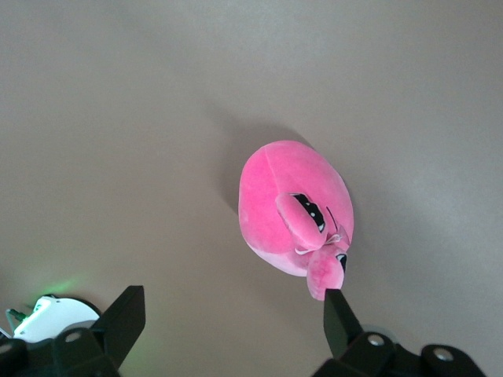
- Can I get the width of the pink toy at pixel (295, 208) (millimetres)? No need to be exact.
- Around 156 millimetres, I'd say.
